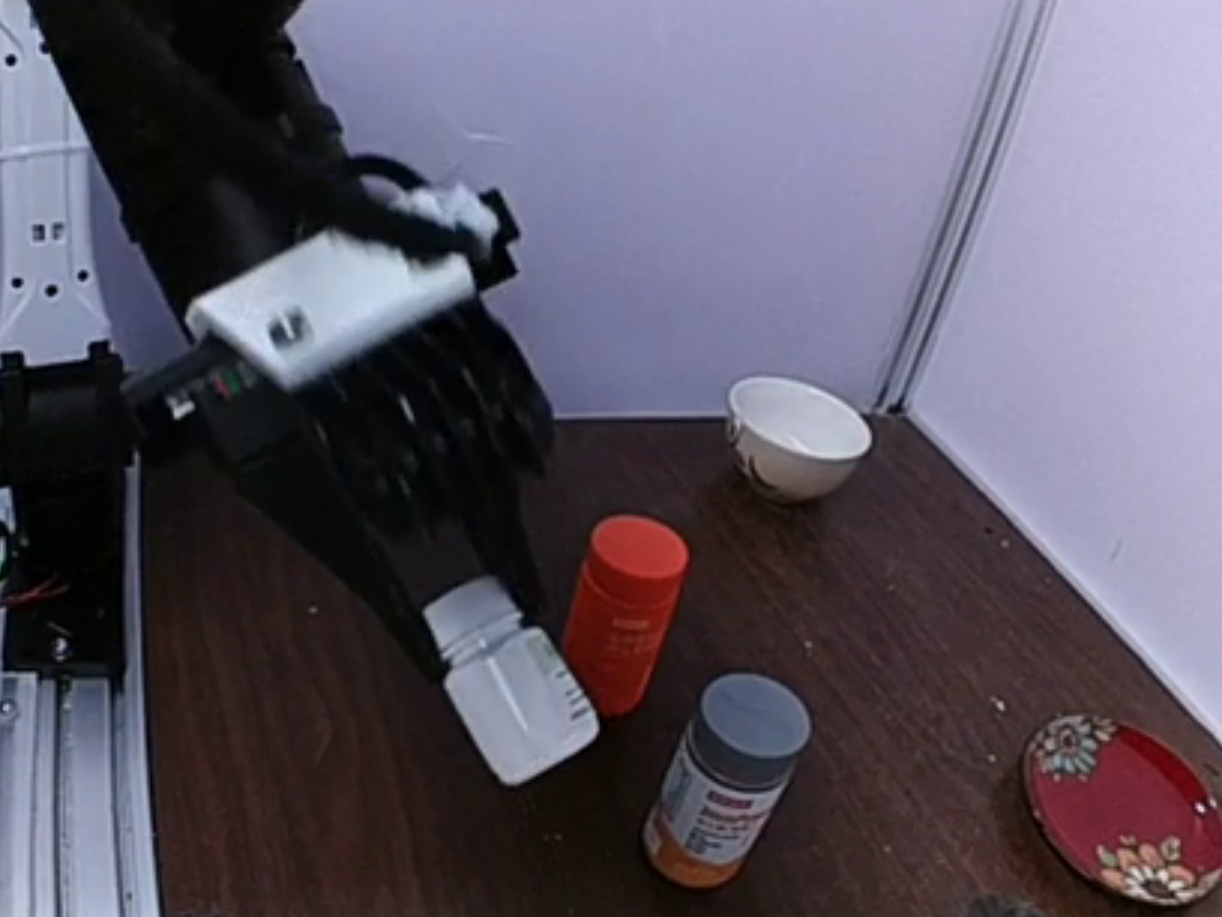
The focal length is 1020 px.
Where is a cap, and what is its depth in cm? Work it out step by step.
Position in the image: (639, 558)
Edge pixels: (591, 549), (684, 572)
Size in the image = √((684 - 591)² + (572 - 549)²) = 96 px
Physical size ≈ 4.9 cm
Depth = focal length · physical size / size in the image = 1020 · 4.9 / 96 = 52.1 cm
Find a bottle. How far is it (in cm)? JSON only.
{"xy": [744, 738], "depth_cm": 42.2}
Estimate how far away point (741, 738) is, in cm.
42.1
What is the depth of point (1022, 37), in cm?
83.7
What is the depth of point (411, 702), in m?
0.54
